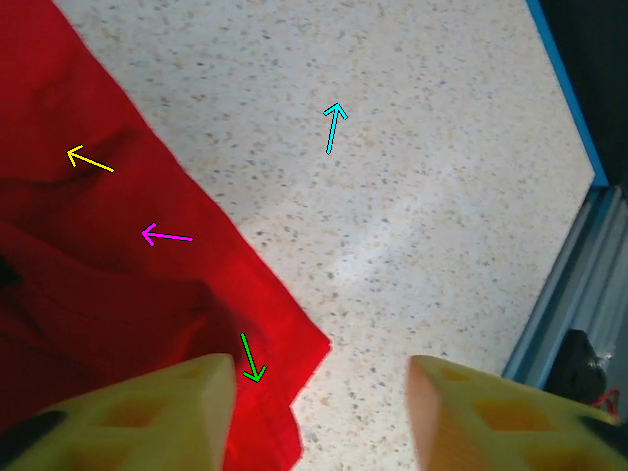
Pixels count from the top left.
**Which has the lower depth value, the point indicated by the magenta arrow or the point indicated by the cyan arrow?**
point indicated by the magenta arrow

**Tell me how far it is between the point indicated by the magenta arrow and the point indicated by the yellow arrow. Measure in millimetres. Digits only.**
36

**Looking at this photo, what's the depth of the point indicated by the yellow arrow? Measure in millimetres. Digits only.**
127

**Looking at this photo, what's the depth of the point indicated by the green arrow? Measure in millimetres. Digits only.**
147

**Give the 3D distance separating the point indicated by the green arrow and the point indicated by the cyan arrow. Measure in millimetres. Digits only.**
144

